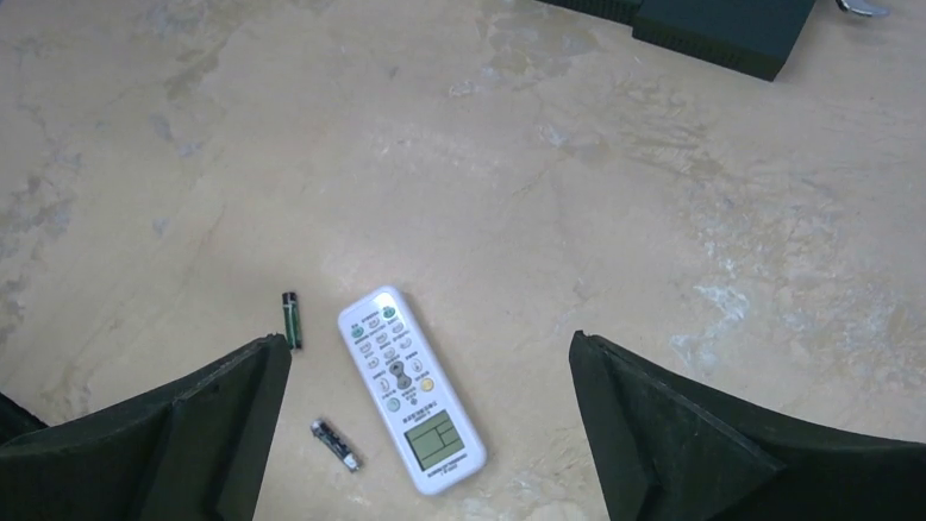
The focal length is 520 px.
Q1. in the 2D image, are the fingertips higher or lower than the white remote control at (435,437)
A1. higher

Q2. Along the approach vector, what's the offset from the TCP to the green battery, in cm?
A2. 13.9 cm

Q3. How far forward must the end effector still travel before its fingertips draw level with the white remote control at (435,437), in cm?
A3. 5.0 cm

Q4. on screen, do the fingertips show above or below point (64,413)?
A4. above

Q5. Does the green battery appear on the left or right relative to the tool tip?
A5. left

